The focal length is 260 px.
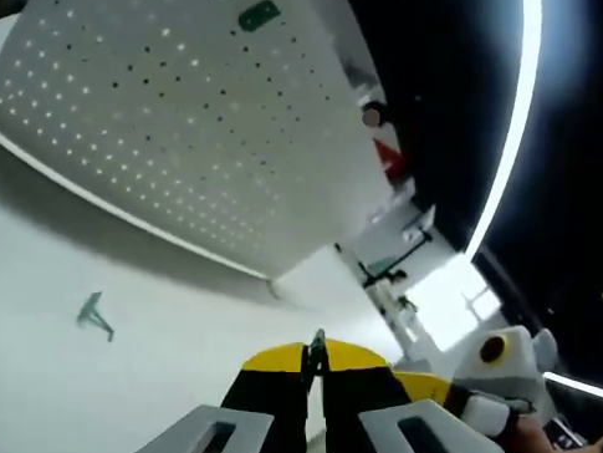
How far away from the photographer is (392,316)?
331.4cm

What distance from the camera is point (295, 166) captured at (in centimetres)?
41.1

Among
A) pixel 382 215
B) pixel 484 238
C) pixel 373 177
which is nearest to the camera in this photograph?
pixel 373 177

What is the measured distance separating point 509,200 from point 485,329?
111.71 inches

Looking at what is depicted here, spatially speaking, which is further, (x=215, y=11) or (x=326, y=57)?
(x=326, y=57)

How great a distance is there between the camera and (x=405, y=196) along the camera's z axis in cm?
517.8

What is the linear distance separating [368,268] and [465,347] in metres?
3.85

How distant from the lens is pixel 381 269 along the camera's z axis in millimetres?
2204

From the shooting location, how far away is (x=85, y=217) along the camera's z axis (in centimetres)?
25.7

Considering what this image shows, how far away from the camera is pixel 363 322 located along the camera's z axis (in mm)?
1248

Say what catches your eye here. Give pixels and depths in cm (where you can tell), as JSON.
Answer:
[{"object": "white desk", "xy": [8, 288]}, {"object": "perforated mounting plate", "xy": [169, 88], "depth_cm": 23.6}]

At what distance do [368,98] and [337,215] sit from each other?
2632mm

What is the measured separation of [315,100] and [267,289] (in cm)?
44.0

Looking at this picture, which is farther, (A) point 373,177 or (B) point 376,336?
(B) point 376,336

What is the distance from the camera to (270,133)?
0.34m

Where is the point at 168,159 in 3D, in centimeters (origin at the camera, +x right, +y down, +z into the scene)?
(-17.1, -8.4, 30.2)

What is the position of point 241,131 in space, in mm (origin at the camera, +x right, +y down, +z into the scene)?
(-78, -123, 322)

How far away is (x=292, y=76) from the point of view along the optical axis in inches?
11.45
